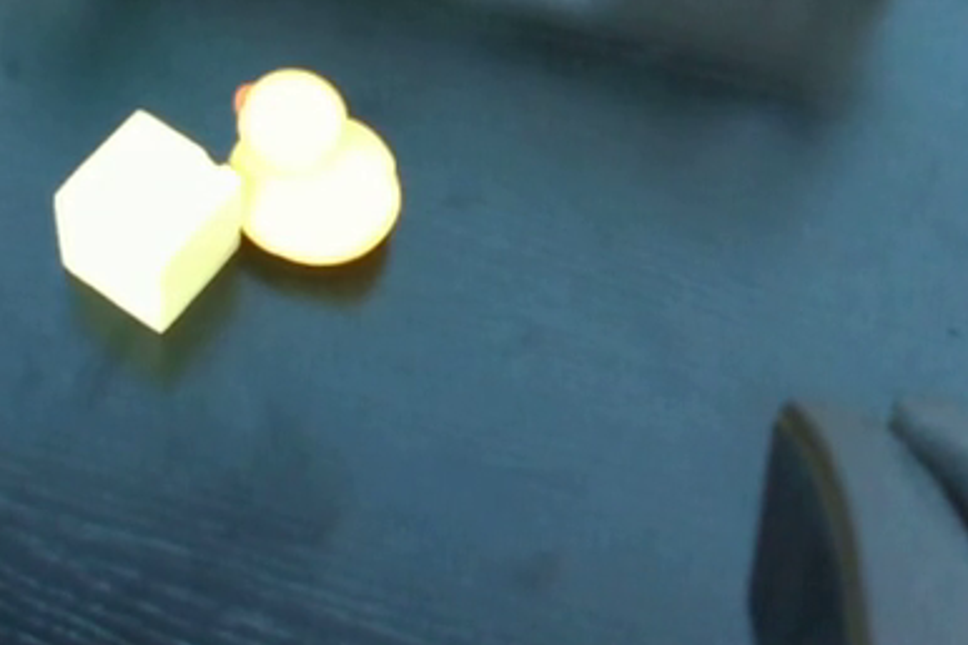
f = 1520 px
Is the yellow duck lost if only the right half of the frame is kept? yes
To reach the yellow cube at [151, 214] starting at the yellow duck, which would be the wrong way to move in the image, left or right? right
